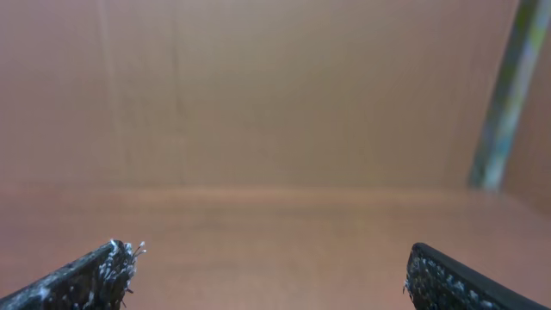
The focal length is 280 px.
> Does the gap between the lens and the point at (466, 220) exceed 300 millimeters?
yes
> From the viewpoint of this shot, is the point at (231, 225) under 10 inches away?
no
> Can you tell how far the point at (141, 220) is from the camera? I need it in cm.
50.1 centimeters
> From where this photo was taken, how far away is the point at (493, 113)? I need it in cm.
61.2 centimeters
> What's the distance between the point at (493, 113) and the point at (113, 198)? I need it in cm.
84.1 centimeters
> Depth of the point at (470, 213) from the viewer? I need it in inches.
21.3 inches
